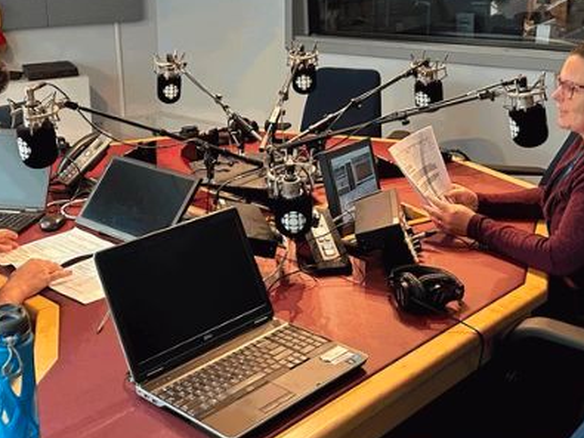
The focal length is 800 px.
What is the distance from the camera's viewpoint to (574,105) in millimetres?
2127

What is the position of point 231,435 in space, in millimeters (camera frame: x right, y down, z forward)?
(-99, 341, 1307)

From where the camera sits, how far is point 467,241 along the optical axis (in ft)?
7.22

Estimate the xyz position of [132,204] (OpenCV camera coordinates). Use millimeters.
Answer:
(-440, -39, 2177)

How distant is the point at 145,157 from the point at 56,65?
215 centimetres

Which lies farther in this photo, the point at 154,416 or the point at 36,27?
the point at 36,27

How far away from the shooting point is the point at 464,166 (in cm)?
290

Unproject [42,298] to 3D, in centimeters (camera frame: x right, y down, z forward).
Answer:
(-57, 18, 180)

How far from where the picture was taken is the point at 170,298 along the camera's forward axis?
4.85 ft

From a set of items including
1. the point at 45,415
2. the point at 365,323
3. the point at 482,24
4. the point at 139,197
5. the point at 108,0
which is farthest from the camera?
the point at 108,0

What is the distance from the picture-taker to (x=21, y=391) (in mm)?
1141

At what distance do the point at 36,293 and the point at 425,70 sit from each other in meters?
1.25

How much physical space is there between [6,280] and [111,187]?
49 cm

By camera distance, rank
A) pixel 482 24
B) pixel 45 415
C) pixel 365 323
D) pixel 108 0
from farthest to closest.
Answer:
pixel 108 0 > pixel 482 24 > pixel 365 323 > pixel 45 415

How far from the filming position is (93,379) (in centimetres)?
149

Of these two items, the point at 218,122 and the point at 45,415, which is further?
the point at 218,122

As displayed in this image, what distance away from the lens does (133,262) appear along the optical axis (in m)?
1.42

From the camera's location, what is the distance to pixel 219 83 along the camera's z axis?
4866mm

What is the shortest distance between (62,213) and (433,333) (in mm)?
1182

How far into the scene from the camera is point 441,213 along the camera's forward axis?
2151mm

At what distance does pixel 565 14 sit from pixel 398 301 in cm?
238

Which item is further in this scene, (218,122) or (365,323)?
(218,122)

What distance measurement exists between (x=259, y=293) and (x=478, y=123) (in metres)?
2.52
